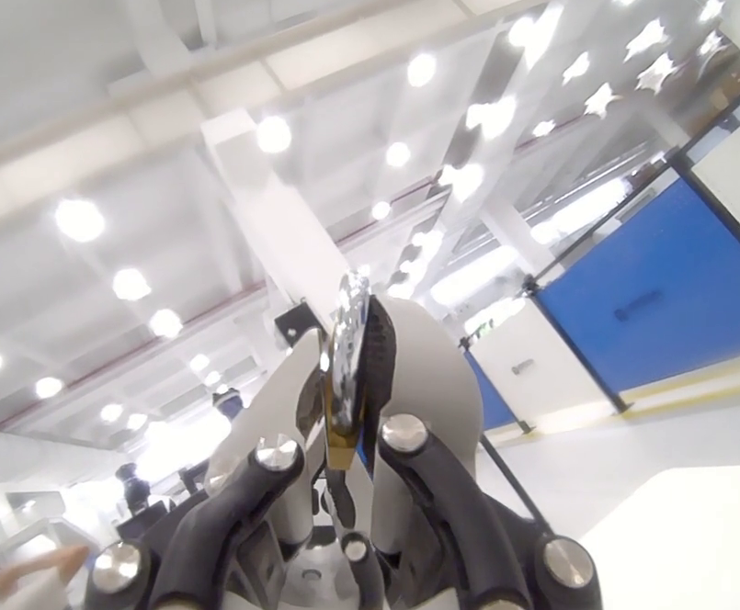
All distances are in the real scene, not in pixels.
Straight-line distance, pixel (x=400, y=177) to pixel (x=487, y=379): 2.59 m.
The depth of pixel (x=703, y=165) is 2.02 m.
A string stretched from pixel (x=200, y=187) to pixel (x=703, y=165) would measure 3.73 m.
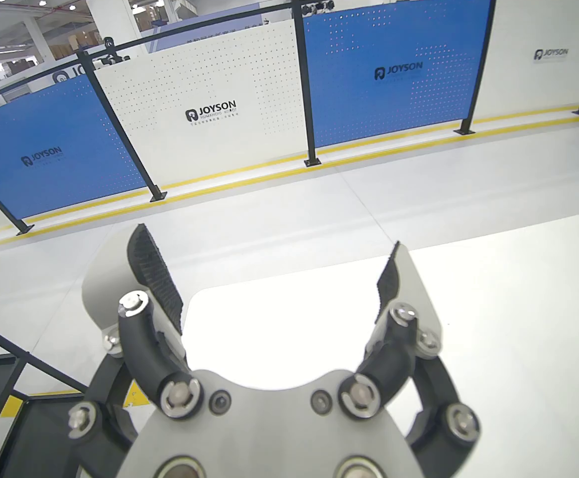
Straight-line distance, the white rectangular counter at (x=500, y=317) to pixel (x=286, y=9): 2.00 m.
The depth of the white rectangular counter at (x=500, y=317) is 0.36 m.
A string stretched from pixel (x=391, y=74) to pixel (x=120, y=160) would measure 2.30 m.
